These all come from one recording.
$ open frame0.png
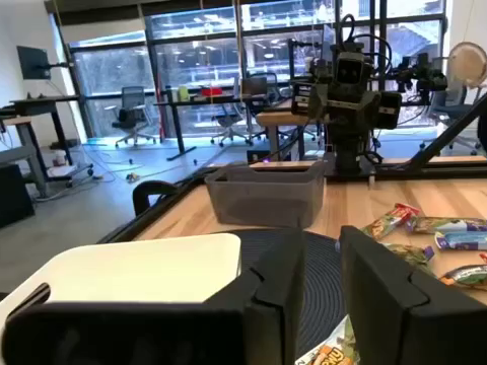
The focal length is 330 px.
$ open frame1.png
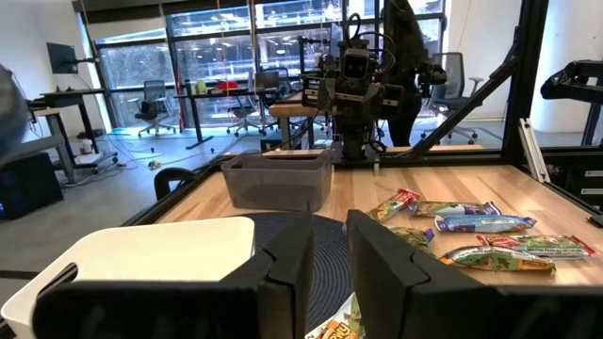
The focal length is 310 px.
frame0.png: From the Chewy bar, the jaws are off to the left as seen in the photo.
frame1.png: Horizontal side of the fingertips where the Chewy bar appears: right
